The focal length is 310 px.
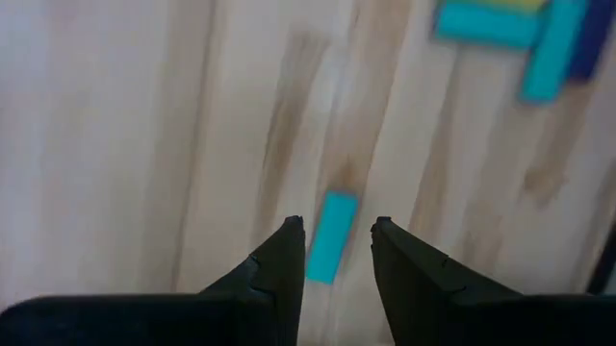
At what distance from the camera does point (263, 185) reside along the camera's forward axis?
0.25 meters

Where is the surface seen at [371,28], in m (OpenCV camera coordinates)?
(0.045, -0.112, 0.234)

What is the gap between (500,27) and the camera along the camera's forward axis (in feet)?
0.75

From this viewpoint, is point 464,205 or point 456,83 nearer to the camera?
point 456,83

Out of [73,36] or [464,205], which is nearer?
[73,36]

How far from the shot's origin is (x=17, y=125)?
0.23 metres

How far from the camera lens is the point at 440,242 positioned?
10.79 inches

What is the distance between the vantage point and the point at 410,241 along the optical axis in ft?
0.28

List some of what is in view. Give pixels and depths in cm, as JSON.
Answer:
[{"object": "lone cyan block", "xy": [328, 252], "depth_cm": 25.3}]

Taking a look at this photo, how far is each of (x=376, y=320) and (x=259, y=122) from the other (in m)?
0.21

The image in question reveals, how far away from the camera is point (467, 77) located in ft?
0.81

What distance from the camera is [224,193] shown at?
9.88 inches

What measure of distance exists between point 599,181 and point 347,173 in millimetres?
226

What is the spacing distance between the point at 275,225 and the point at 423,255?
193 millimetres

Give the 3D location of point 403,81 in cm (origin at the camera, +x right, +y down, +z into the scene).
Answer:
(7.3, -7.4, 24.3)

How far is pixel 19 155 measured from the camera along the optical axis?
0.765ft

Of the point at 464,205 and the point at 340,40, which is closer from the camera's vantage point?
the point at 340,40

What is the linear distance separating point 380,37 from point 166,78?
0.535ft
